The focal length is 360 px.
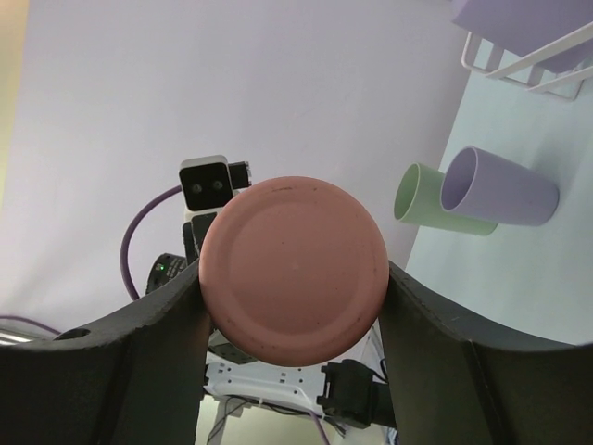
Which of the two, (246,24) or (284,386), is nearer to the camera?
(284,386)

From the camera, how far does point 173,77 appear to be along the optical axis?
78.1 cm

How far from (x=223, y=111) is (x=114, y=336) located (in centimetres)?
78.3

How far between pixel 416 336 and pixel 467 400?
0.03 m

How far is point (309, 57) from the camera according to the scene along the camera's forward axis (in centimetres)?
77.7

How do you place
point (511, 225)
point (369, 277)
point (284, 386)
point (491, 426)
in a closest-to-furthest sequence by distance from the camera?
point (491, 426), point (369, 277), point (511, 225), point (284, 386)

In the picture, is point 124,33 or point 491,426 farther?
point 124,33

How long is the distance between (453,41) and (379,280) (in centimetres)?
83.6

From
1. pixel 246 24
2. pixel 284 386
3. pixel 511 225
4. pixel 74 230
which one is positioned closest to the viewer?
pixel 511 225

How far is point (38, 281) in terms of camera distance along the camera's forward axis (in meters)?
0.85

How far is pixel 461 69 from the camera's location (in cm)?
78.5

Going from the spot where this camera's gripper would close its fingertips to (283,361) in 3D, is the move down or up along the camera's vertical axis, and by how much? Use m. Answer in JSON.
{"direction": "down", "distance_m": 0.026}

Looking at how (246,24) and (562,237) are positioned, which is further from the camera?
(246,24)

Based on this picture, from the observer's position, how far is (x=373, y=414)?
0.54 meters

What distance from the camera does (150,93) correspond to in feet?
2.58

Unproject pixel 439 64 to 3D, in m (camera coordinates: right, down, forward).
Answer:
(0.302, -0.349, 0.782)

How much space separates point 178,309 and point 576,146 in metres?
0.45

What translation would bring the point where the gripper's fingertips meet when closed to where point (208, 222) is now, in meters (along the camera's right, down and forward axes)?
(-0.073, -0.018, 0.144)

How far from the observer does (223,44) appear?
2.529ft

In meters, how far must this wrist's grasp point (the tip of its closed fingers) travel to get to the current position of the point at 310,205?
0.04

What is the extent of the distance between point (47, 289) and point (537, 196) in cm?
99.7

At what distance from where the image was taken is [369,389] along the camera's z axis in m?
0.55

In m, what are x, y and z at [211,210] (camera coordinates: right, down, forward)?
(-0.080, -0.012, 0.326)

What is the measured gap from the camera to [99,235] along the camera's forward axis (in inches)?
32.90

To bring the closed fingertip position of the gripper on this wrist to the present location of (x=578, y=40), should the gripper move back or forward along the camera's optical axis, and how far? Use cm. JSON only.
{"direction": "forward", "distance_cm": 13.5}

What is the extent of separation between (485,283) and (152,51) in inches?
30.71

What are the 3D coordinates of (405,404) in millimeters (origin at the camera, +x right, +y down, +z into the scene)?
(30, 52, 104)
